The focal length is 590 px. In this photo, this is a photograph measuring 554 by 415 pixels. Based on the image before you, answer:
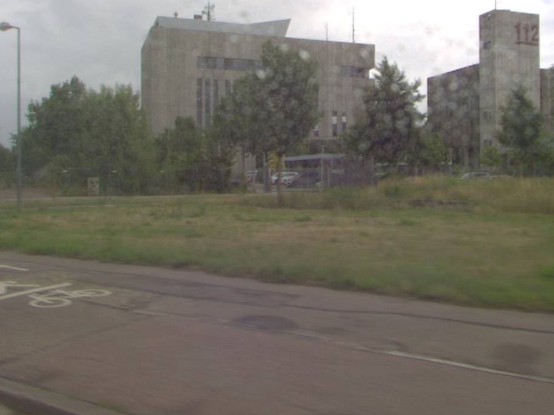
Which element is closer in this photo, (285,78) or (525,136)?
(285,78)

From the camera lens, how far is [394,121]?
3870 centimetres

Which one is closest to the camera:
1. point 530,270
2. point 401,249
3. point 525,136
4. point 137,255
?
point 530,270

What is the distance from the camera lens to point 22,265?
9.31 meters

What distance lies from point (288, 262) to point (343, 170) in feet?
149

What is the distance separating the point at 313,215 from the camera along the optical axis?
1969 cm

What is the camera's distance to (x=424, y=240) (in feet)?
39.3

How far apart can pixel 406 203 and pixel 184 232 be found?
1077 centimetres

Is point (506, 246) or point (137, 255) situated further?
point (506, 246)

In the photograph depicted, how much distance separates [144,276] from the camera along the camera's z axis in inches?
321

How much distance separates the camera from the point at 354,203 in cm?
2275

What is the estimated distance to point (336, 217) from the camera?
62.8 ft

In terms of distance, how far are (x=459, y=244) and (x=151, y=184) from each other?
36.7 meters

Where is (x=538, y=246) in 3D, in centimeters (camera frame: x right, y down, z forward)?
(492, 70, 1094)

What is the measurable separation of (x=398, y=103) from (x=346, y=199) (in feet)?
57.3

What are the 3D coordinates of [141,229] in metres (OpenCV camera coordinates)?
(-3.21, 0.50, 14.43)

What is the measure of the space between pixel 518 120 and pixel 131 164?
29.5 meters

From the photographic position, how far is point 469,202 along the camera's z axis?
22.8 meters

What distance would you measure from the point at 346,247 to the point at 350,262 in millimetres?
2114

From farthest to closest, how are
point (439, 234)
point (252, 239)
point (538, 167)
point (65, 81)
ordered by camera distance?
point (538, 167)
point (65, 81)
point (439, 234)
point (252, 239)

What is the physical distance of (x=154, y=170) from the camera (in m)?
51.8

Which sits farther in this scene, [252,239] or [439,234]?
[439,234]

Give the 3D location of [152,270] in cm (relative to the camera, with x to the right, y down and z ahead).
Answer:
(-175, 85, 859)
